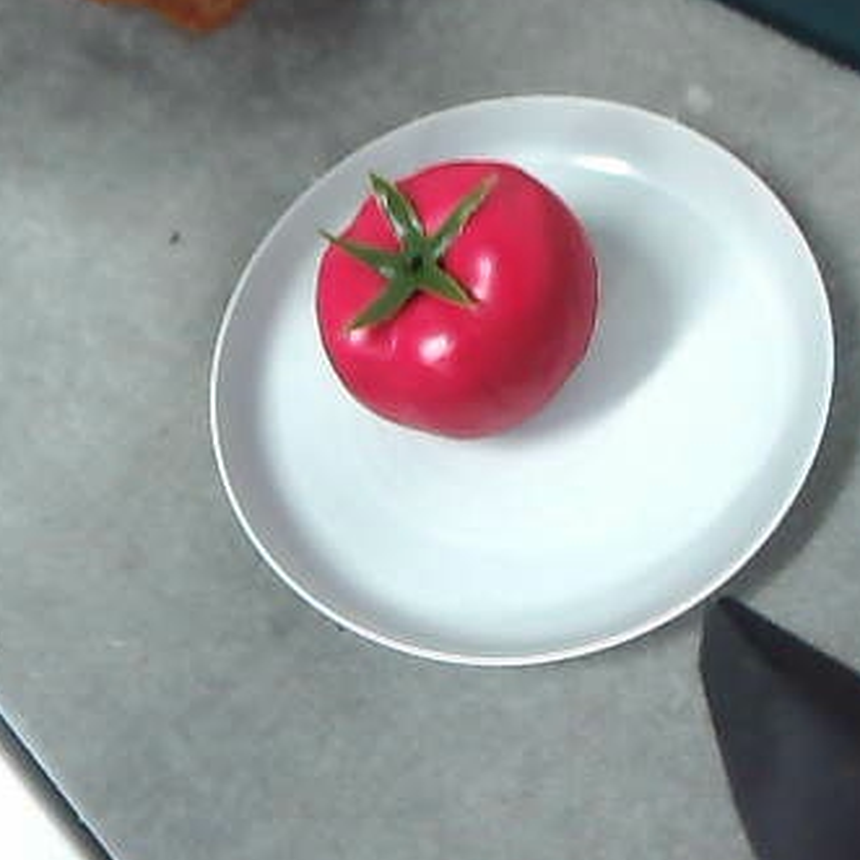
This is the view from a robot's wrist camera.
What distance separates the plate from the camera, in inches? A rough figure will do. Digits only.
13
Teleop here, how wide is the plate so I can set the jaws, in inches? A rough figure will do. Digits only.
7
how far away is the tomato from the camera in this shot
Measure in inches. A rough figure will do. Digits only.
12
